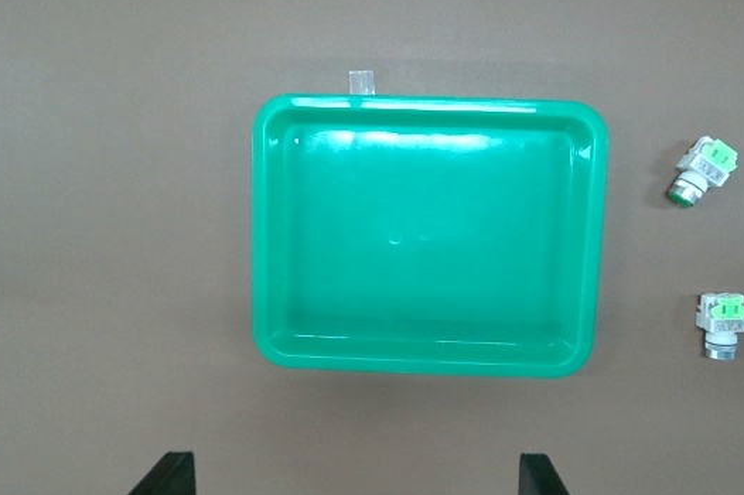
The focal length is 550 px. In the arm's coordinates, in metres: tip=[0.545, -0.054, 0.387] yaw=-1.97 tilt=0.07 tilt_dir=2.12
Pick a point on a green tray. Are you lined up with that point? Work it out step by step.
Green tray: at (425, 252)
Where the gripper would land: (400, 261)
Offset right in the image ~ 0.026 m
Offset up in the image ~ 0.009 m
Image right, in the arm's axes = (cos(yaw), sin(yaw)) = (cos(-1.97), sin(-1.97)) = (-0.389, -0.921)
Image up, in the arm's axes = (-sin(yaw), cos(yaw)) = (0.921, -0.389)
Move = offset right * image right + offset up * image up = 0.026 * (-0.389, -0.921) + 0.009 * (0.921, -0.389) = (-0.002, -0.027) m
New position = tip + move = (0.545, -0.054) + (-0.002, -0.027) = (0.543, -0.081) m
Length of the move = sqrt((-0.002)**2 + (-0.027)**2) = 0.027 m
Lined up (within 0.02 m)? 0.027 >= 0.02, so no
